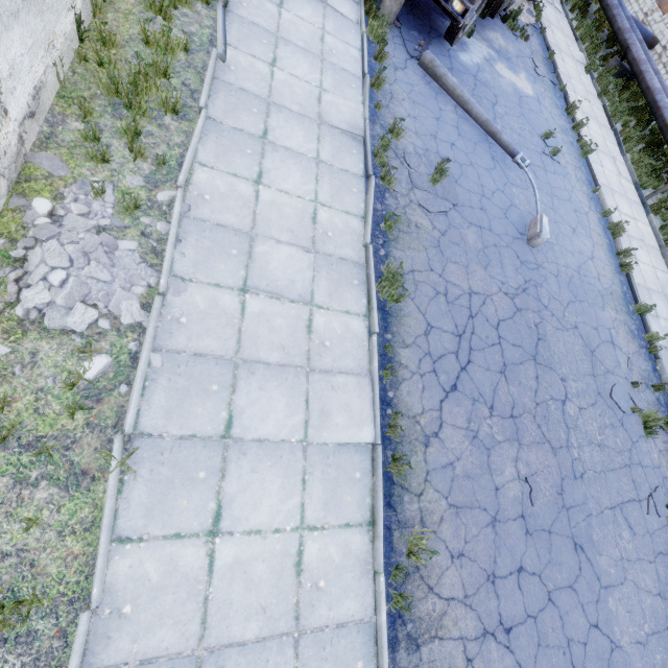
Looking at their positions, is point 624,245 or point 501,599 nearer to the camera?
point 501,599

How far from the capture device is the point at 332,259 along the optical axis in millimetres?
5590

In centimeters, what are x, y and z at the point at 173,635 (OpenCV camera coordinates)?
(-156, 293, 325)

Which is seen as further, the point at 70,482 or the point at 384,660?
the point at 384,660

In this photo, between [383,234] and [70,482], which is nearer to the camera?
[70,482]

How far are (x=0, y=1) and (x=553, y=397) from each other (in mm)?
9627

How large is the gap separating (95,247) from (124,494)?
9.15ft

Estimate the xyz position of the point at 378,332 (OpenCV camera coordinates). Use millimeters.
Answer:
(707, -25, 5324)

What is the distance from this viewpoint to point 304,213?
566 cm

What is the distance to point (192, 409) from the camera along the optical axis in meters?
3.97

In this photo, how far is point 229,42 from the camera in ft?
20.5

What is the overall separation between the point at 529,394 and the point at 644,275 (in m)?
7.90

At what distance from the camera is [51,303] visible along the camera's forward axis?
3.61 m

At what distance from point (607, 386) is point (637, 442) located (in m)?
1.31

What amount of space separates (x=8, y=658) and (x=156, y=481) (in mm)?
1590

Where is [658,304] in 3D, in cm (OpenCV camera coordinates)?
(1001, -92, 1032)

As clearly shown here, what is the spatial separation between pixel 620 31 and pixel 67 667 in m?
27.8

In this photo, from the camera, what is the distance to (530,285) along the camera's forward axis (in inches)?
306

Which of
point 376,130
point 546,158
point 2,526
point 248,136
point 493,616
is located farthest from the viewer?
point 546,158

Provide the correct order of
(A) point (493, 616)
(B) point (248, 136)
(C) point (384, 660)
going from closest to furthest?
(C) point (384, 660)
(A) point (493, 616)
(B) point (248, 136)

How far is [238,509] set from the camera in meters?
3.83

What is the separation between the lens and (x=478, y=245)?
743cm

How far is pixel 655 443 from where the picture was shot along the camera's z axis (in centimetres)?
779
